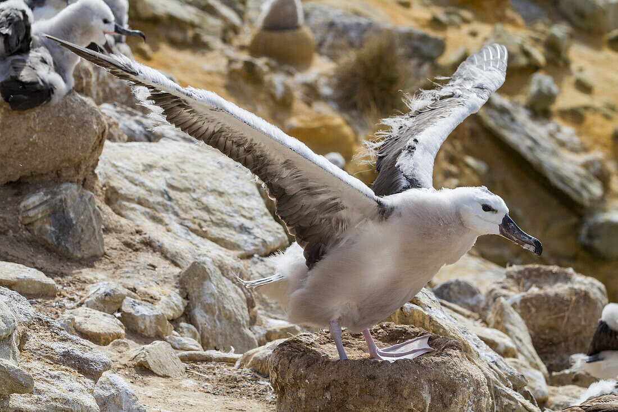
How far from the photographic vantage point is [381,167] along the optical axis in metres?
5.59

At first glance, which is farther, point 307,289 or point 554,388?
point 554,388

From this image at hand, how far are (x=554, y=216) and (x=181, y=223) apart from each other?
13458mm

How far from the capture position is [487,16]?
80.7ft

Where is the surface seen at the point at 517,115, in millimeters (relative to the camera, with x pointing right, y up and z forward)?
(5517, 2397, 18609)

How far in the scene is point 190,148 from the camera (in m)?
8.12

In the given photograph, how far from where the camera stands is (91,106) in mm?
5965

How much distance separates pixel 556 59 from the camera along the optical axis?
22.4m

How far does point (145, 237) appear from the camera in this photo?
6.41 meters

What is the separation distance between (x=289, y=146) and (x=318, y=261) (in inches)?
37.6

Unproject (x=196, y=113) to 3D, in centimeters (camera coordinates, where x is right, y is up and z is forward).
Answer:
(-63, 51, 392)

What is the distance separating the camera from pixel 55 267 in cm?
554

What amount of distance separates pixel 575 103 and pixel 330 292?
18.4m

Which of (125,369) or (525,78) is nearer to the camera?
(125,369)

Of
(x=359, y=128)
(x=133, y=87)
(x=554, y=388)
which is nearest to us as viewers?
(x=133, y=87)

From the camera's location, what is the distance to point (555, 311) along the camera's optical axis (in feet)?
28.4

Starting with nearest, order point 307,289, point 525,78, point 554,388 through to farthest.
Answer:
point 307,289 → point 554,388 → point 525,78

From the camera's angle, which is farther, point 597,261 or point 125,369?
point 597,261

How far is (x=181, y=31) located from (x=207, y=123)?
12.5 metres

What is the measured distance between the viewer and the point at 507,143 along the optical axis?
17938 millimetres

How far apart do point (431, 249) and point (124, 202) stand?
140 inches

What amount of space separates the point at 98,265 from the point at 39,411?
2720mm

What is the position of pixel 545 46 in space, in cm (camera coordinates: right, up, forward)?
(770, 519, 2284)
